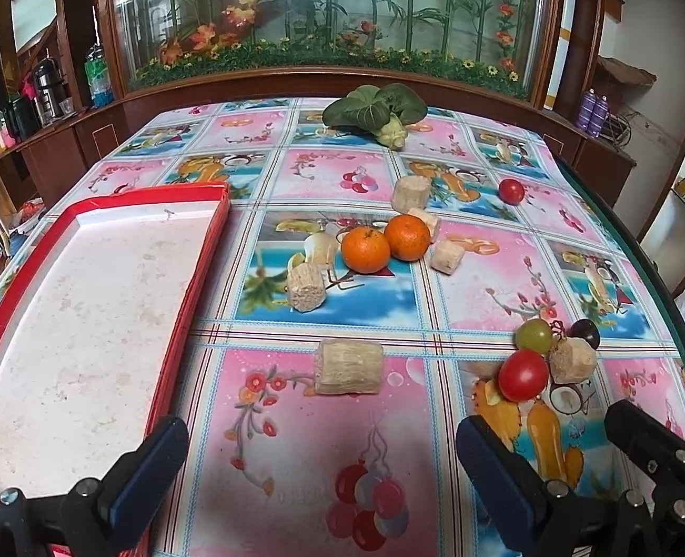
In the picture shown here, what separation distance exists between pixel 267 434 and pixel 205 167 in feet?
1.080

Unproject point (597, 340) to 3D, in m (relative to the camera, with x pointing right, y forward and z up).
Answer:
(0.194, 0.184, -0.038)

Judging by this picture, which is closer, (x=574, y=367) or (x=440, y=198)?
(x=574, y=367)

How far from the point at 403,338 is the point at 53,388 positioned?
0.791 feet

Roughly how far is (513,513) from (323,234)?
236 millimetres

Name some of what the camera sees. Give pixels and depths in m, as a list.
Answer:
- red-rimmed white tray (192,299): 0.176 m
- leafy green vegetable (374,112): 0.389 m
- red tomato (524,375): 0.157 m
- green grape (534,336): 0.181 m
- dark plum (584,333): 0.187 m

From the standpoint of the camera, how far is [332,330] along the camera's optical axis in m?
0.198

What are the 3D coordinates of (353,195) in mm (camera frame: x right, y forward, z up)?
(11, 312, 82)

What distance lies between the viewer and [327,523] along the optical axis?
0.385 feet

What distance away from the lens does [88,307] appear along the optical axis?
0.633ft

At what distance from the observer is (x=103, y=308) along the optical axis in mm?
193

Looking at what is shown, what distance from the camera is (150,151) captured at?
40.1cm

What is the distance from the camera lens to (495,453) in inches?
2.99

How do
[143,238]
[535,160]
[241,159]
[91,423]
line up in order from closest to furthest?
1. [91,423]
2. [143,238]
3. [241,159]
4. [535,160]

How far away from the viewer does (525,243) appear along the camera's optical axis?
0.285m

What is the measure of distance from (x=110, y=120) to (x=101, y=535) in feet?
5.072

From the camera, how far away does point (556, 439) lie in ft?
0.490

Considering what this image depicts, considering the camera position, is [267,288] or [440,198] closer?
[267,288]
